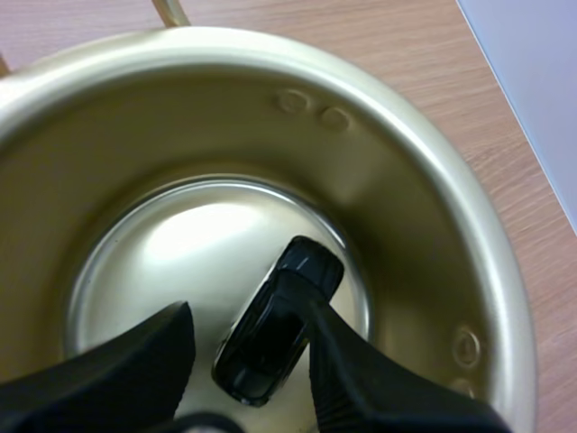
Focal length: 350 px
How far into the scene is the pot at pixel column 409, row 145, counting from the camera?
0.107 m
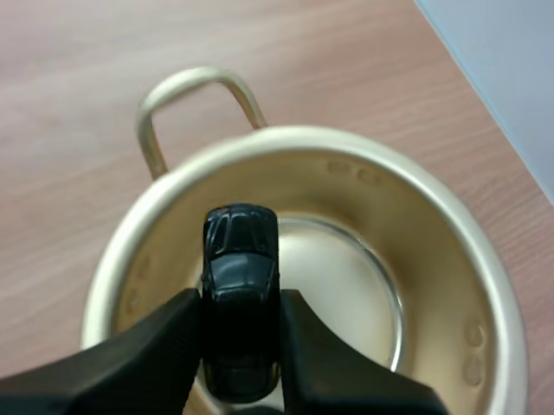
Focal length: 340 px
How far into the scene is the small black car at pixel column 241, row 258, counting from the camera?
0.109 m
